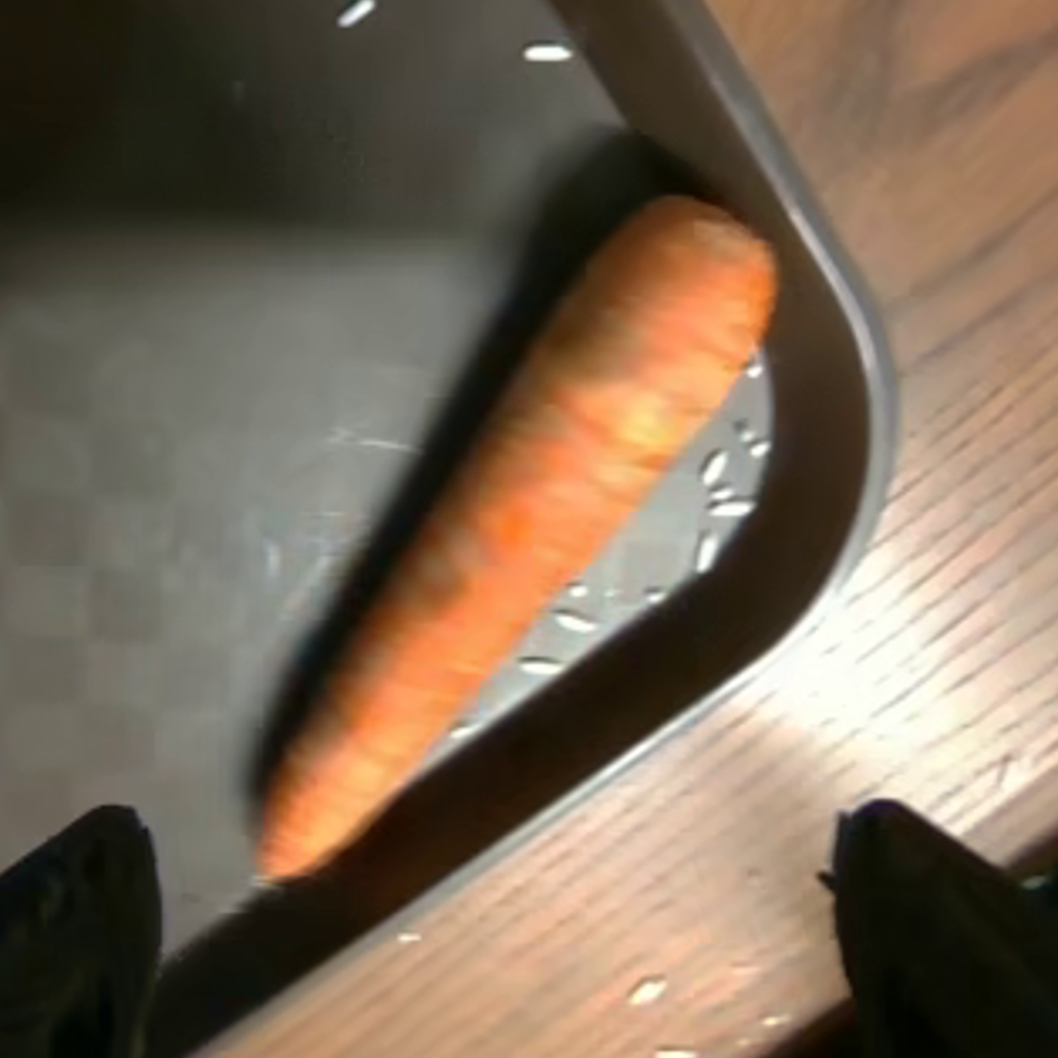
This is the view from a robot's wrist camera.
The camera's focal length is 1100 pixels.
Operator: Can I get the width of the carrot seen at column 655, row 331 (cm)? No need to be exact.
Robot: Around 2 centimetres across.
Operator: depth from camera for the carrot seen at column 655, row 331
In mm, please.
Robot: Estimated at 157 millimetres.
